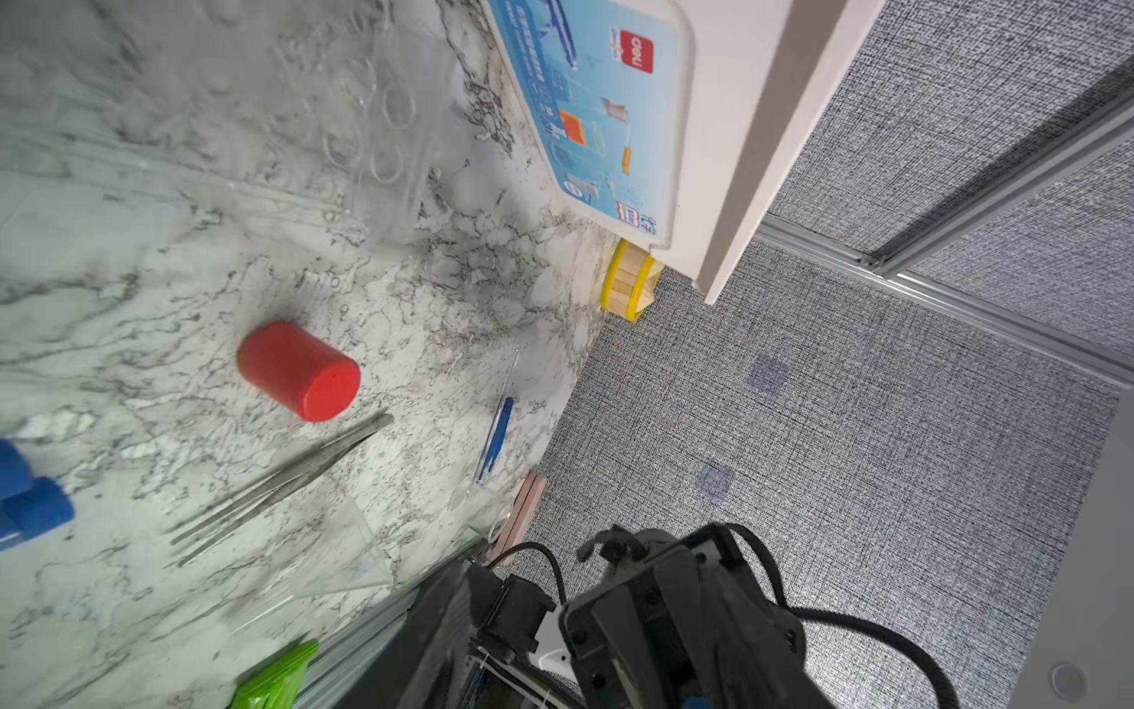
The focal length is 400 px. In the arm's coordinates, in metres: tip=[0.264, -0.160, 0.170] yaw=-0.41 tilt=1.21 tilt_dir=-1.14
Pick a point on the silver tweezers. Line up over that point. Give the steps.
Silver tweezers: at (282, 482)
Spot straight below the gripper: (114, 311)
Error right in the image ≈ -0.033 m (measured in the arm's xy plane; from this camera angle, the point appears right of the landing spot)
Error up in the image ≈ -0.106 m
Image right, in the arm's axes = (cos(yaw), sin(yaw)) = (cos(-0.41), sin(-0.41)) = (0.917, -0.399)
Image up, in the arm's axes = (-sin(yaw), cos(yaw)) = (0.399, 0.917)
Move = error right × image right + error up × image up = -0.033 × (0.917, -0.399) + (-0.106) × (0.399, 0.917) = (-0.073, -0.084) m
New position = tip + move = (0.264, -0.160) + (-0.073, -0.084) = (0.191, -0.244) m
Length of the move = √((-0.073)² + (-0.084)²) = 0.111 m
Already lined up (within 0.02 m)? 0.111 ≥ 0.02, so no
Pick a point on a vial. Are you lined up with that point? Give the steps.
Vial: at (299, 371)
Spot straight below the gripper: (114, 311)
Error right in the image ≈ 0.013 m
Error up in the image ≈ -0.040 m
Image right, in the arm's axes = (cos(yaw), sin(yaw)) = (cos(-0.41), sin(-0.41)) = (0.917, -0.399)
Image up, in the arm's axes = (-sin(yaw), cos(yaw)) = (0.399, 0.917)
Move = error right × image right + error up × image up = 0.013 × (0.917, -0.399) + (-0.040) × (0.399, 0.917) = (-0.004, -0.042) m
New position = tip + move = (0.264, -0.160) + (-0.004, -0.042) = (0.260, -0.202) m
Length of the move = √((-0.004)² + (-0.042)²) = 0.042 m
Lined up (within 0.02 m)? 0.042 ≥ 0.02, so no
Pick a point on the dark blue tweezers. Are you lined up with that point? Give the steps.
Dark blue tweezers: at (497, 439)
Spot straight below the gripper: (114, 311)
Error right in the image ≈ 0.072 m
Error up in the image ≈ -0.369 m
Image right, in the arm's axes = (cos(yaw), sin(yaw)) = (cos(-0.41), sin(-0.41)) = (0.917, -0.399)
Image up, in the arm's axes = (-sin(yaw), cos(yaw)) = (0.399, 0.917)
Move = error right × image right + error up × image up = 0.072 × (0.917, -0.399) + (-0.369) × (0.399, 0.917) = (-0.081, -0.367) m
New position = tip + move = (0.264, -0.160) + (-0.081, -0.367) = (0.183, -0.527) m
Length of the move = √((-0.081)² + (-0.367)²) = 0.376 m
Lined up (within 0.02 m)? 0.376 ≥ 0.02, so no
